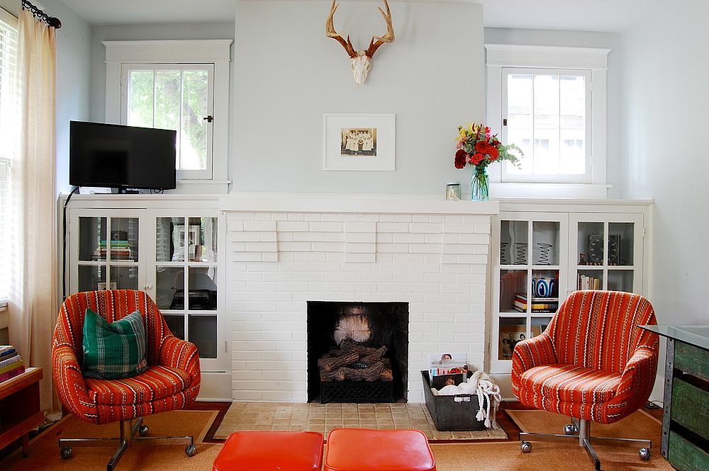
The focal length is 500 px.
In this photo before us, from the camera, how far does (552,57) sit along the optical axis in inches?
152

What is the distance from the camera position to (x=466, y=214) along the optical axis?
3.31 meters

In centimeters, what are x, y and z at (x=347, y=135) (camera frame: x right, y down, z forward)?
(-5, -68, 342)

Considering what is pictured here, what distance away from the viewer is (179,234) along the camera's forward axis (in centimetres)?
347

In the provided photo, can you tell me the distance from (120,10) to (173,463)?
3.05 meters

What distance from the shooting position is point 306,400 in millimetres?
3404

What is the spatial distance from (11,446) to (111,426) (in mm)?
501

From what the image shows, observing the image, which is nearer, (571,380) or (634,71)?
(571,380)

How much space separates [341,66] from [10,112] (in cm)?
203

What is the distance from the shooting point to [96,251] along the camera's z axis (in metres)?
3.46

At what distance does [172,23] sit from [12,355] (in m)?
2.58

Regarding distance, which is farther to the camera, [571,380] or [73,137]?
[73,137]

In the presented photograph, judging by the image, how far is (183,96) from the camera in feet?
12.5

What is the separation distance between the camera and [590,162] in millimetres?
3902

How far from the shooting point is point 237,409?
3271 millimetres

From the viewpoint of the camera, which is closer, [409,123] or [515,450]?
[515,450]

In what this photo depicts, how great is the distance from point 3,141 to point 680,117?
4.15m

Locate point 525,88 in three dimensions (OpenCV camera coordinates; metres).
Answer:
(1.32, -1.13, 3.87)

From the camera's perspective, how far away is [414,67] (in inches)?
135

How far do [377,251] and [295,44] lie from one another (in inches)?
59.9

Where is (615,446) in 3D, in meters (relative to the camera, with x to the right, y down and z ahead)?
(1.45, 1.17, 2.79)
